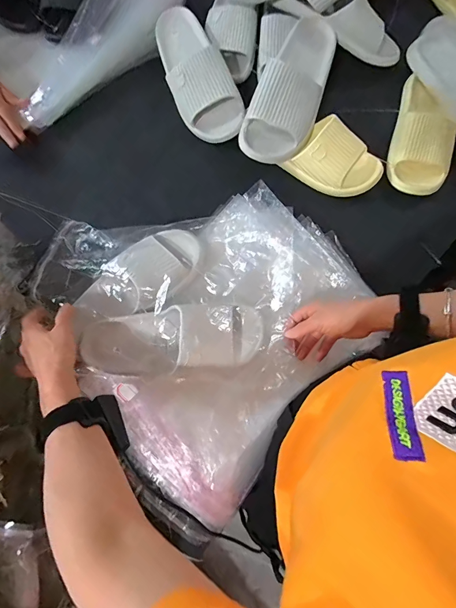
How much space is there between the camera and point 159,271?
486 millimetres

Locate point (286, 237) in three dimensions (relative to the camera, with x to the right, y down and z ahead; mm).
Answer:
(90, -103, 528)

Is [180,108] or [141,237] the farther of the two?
[180,108]

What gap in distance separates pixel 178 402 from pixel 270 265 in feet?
0.810

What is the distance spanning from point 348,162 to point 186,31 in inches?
15.72

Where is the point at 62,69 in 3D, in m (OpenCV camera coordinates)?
(-0.304, -0.432, 0.625)

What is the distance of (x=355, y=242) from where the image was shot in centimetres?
64.8

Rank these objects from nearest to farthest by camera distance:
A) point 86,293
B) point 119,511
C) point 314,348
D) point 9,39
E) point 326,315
point 119,511, point 326,315, point 314,348, point 86,293, point 9,39

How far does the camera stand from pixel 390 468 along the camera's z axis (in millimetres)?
177

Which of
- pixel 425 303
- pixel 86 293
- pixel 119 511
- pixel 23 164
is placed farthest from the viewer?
pixel 23 164

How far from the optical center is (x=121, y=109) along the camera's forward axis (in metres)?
0.664

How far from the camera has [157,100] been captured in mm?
672

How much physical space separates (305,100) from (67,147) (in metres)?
0.445

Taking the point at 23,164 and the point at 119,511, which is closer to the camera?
the point at 119,511

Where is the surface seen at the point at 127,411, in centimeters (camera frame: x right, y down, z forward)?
(-14.3, 15.3, 48.4)

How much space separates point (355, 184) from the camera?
60.5 cm

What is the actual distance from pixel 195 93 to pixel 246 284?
14.32 inches

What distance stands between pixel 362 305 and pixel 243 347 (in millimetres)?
167

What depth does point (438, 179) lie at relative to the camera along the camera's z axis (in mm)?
597

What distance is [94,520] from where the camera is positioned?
0.841 ft

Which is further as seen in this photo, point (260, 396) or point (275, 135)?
point (275, 135)

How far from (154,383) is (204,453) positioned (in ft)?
0.394

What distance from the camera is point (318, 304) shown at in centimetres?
46.3
